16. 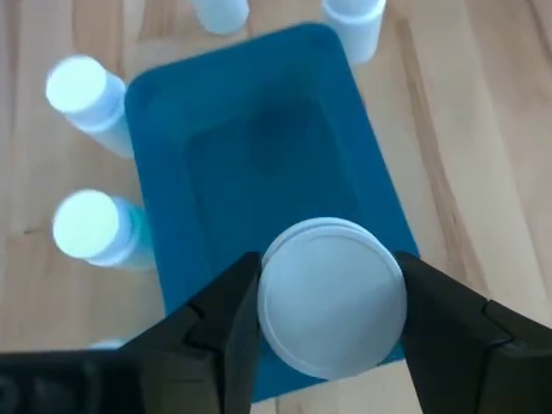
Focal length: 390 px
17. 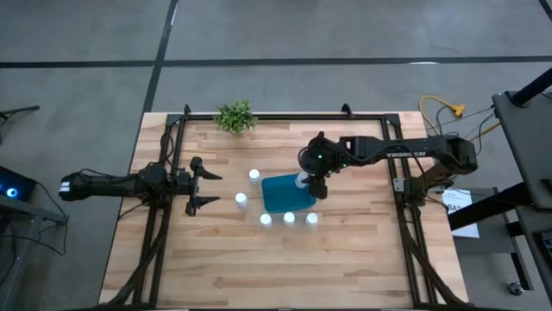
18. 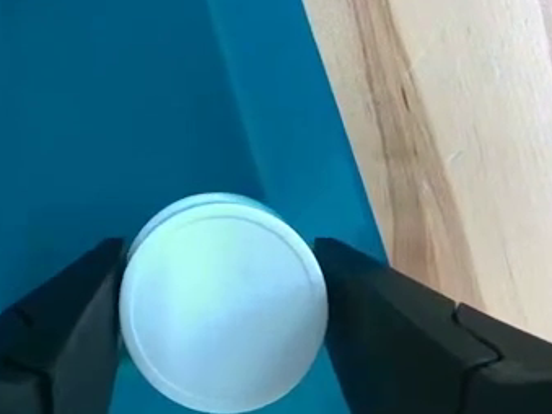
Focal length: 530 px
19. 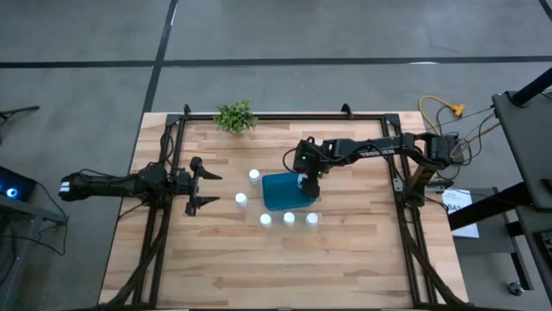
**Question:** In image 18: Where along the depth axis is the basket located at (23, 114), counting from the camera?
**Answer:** 0.152 m

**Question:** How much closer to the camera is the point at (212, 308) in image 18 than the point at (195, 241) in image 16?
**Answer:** 0.173 m

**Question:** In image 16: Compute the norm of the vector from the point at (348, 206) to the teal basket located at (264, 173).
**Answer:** 0.062 m

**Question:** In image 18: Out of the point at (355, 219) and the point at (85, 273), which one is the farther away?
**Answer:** the point at (355, 219)

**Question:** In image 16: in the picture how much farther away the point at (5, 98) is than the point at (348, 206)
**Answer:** 0.054 m

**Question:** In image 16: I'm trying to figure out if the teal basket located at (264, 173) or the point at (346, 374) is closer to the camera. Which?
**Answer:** the point at (346, 374)

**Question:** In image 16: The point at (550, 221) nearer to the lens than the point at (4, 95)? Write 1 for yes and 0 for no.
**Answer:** 1

